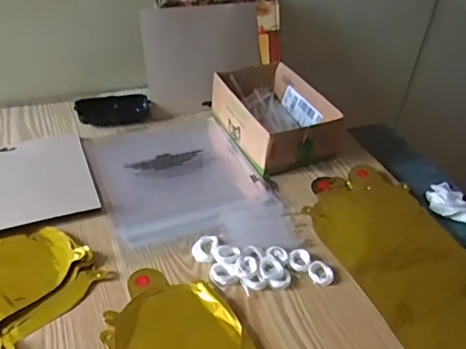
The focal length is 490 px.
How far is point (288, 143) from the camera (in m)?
0.718
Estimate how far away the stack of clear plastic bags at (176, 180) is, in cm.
67.8
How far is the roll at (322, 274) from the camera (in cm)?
53.4
